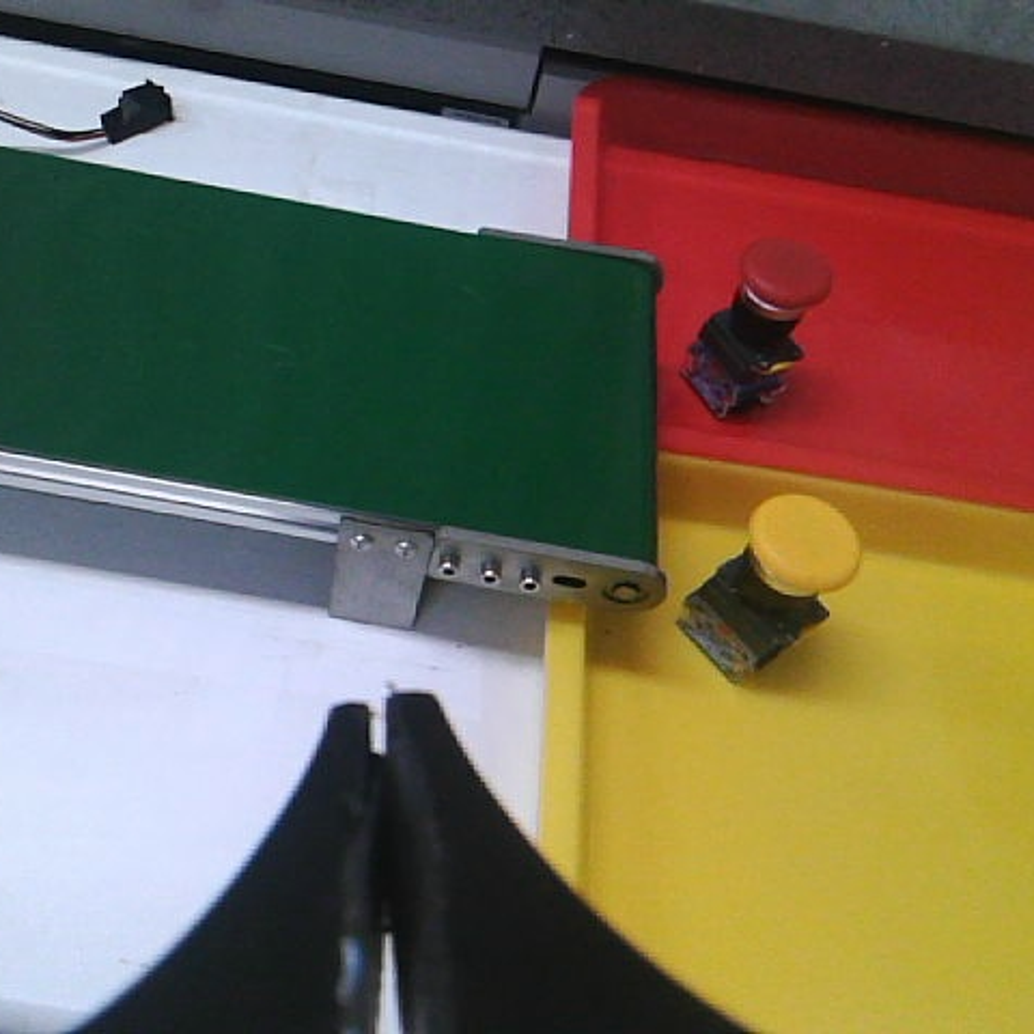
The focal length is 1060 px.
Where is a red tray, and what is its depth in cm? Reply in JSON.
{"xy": [929, 386], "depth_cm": 51.2}
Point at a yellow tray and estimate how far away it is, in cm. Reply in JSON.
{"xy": [828, 839], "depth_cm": 38.0}
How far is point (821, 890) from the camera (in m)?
0.369
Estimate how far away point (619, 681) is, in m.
0.410
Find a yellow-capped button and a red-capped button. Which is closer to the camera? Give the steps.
Yellow-capped button: pixel (804, 543), depth ≈ 36.1 cm
Red-capped button: pixel (785, 274), depth ≈ 43.4 cm
Depths: 36.1 < 43.4
Closer: yellow-capped button
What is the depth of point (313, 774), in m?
0.095
